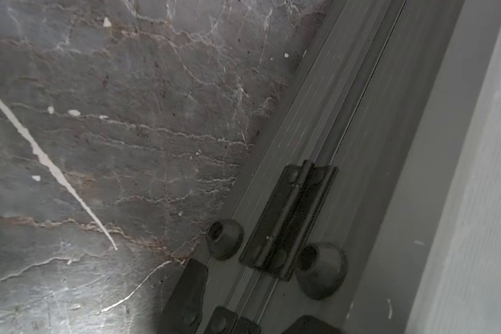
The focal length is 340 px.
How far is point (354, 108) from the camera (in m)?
0.133
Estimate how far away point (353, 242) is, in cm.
10.0
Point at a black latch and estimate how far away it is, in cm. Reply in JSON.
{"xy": [290, 210], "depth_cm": 12.3}
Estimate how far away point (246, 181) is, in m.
0.160
